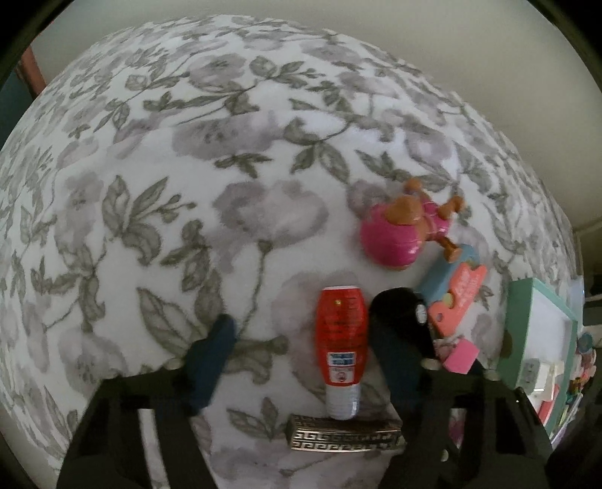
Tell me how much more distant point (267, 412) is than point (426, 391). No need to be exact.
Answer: 47 mm
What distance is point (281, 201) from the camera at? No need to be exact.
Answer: 138 mm
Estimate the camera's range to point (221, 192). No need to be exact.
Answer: 133 mm
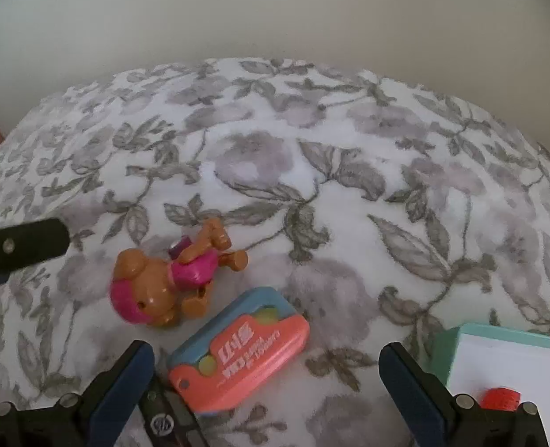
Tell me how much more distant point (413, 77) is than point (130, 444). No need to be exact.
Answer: 177 mm
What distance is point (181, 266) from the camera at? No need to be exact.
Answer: 126 mm
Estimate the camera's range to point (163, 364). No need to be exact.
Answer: 128 mm
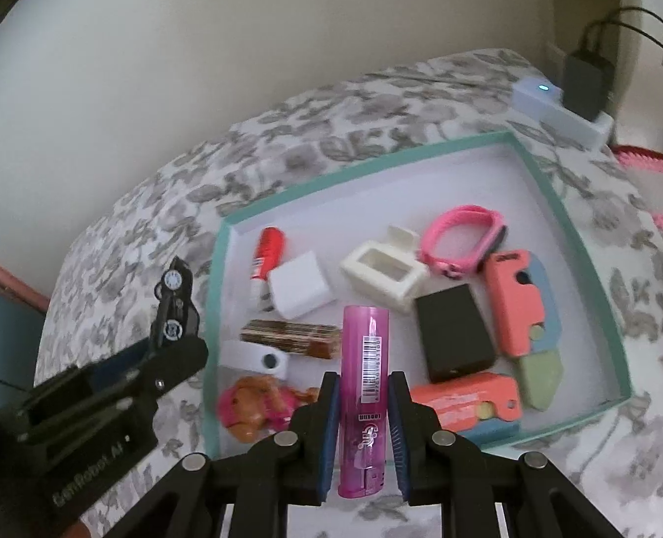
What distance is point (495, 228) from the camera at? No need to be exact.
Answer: 186 mm
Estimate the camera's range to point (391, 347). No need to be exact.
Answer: 198 mm
